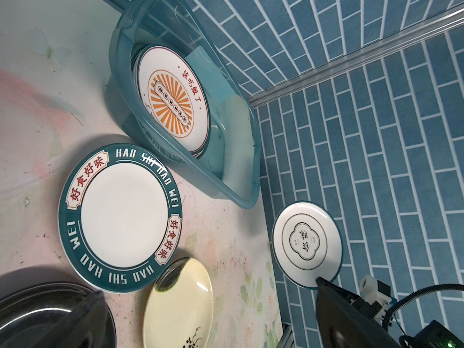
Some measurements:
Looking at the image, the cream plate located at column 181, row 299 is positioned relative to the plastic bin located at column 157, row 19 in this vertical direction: down.
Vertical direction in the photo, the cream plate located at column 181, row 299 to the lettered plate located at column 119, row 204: up.
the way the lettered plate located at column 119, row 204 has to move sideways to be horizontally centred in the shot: right.
